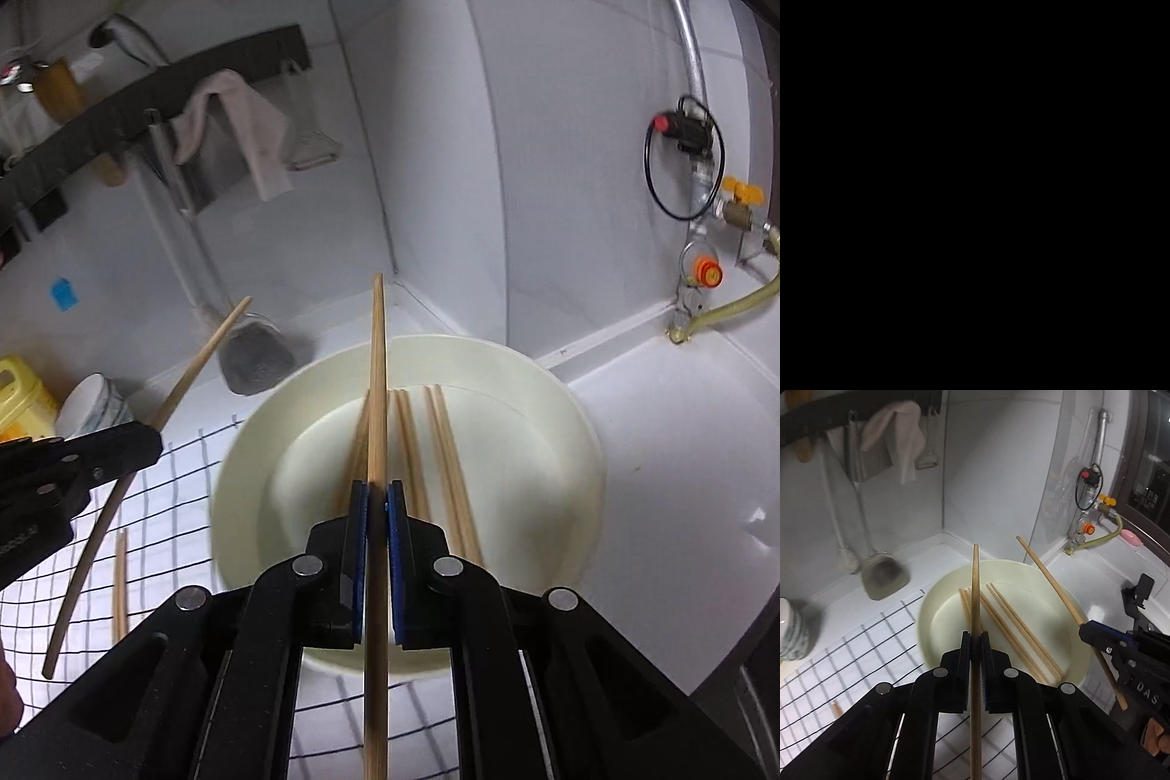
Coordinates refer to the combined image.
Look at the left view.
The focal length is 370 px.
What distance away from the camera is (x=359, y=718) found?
179mm

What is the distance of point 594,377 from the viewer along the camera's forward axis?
0.371 m

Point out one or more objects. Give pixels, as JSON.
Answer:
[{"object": "shelf", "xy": [72, 156]}]

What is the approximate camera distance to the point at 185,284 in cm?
41.1

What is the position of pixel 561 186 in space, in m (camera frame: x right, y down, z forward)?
(0.138, -0.165, 0.241)

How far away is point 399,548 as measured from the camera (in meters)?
0.084

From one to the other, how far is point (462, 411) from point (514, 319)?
97 millimetres

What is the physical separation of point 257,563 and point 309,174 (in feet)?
1.426

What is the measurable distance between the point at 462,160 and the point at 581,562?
298mm

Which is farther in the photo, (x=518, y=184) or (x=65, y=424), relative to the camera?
(x=65, y=424)

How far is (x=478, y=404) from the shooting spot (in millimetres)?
341

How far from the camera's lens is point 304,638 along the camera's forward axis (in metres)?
0.060

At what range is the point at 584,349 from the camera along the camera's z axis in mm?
355

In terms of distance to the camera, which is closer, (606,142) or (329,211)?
(606,142)

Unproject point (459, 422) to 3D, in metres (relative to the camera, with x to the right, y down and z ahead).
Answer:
(0.063, 0.030, 0.331)

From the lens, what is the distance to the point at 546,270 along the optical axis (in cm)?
28.9

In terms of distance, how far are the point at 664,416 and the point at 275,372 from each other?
0.458m
